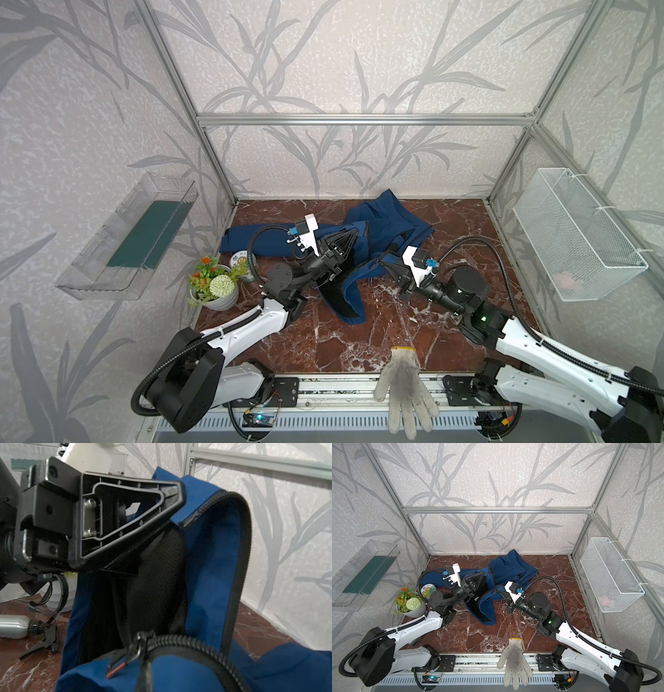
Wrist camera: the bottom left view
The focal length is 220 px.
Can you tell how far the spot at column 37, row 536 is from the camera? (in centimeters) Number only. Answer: 14.2
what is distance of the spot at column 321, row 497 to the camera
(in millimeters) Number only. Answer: 528
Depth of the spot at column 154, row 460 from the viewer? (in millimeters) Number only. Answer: 747
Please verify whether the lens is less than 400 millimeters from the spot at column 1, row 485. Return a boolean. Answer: true
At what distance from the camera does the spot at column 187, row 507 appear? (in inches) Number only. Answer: 5.3
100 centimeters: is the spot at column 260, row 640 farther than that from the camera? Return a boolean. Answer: false
